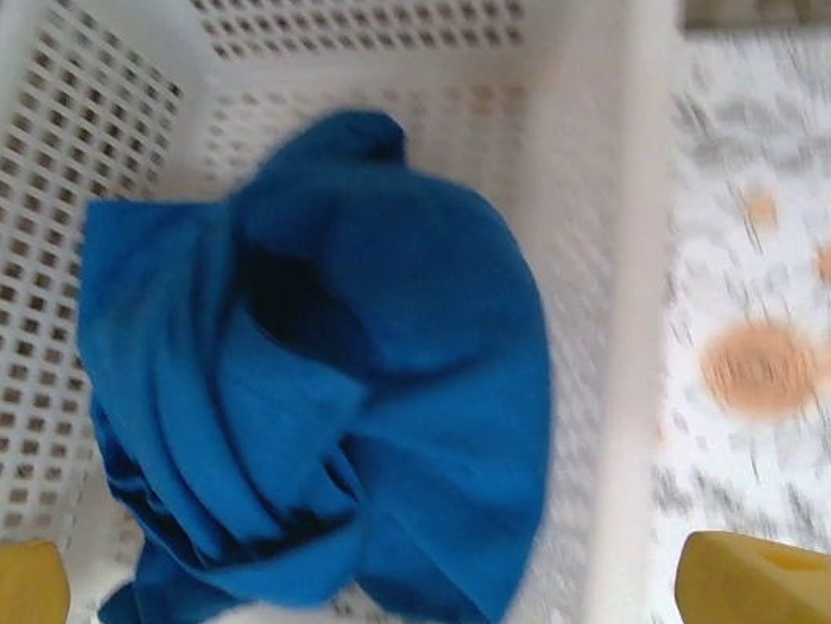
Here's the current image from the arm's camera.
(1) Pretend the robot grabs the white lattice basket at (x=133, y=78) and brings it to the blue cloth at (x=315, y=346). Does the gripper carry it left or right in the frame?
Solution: Right
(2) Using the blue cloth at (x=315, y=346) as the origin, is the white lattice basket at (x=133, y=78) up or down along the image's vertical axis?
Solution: Up
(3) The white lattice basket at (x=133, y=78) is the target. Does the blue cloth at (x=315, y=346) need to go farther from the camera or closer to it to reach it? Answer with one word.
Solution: Farther
